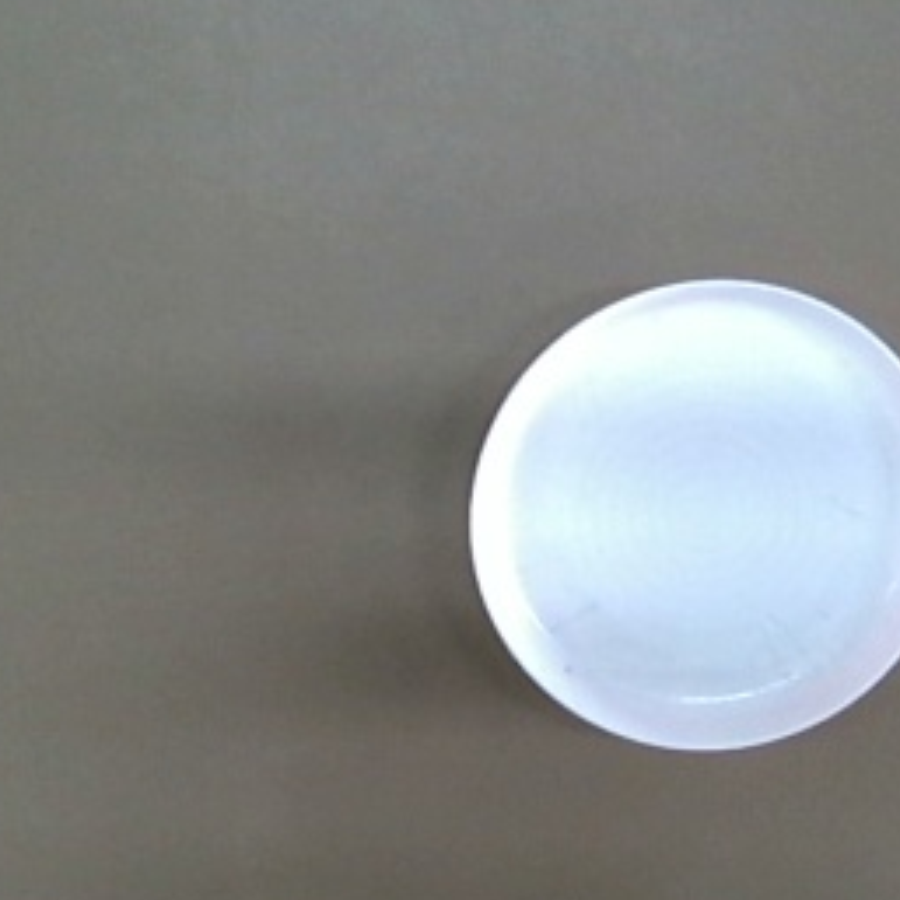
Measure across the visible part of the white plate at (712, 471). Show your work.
Actual span ≈ 18.3 cm
Edge pixels: (712, 281), (712, 747)
Span in pixels = 747 - 281 = 466 px
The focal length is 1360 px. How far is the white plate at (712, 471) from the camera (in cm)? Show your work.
Depth = focal length * actual span / span in pixels = 1360 * 18.3 / 466 = 53.4 cm
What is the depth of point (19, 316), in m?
0.516
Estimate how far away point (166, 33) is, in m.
0.494
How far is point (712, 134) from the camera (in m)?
0.504
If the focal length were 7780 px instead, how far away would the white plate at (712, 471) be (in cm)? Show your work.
Depth = focal length * actual span / span in pixels = 7780 * 18.3 / 466 = 305.5 cm
